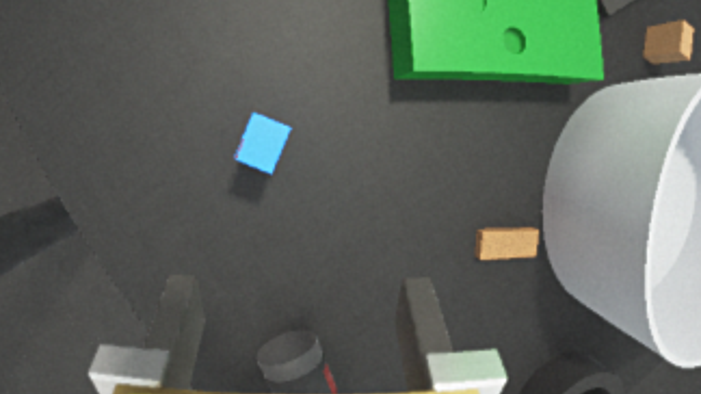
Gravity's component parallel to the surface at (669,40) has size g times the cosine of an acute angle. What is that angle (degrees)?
About 1°
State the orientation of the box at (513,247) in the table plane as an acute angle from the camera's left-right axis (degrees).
About 1°
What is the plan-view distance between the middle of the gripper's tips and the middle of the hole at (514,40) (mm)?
About 198 mm
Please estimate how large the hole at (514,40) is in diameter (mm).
About 20 mm
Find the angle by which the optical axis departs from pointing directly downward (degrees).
About 13°
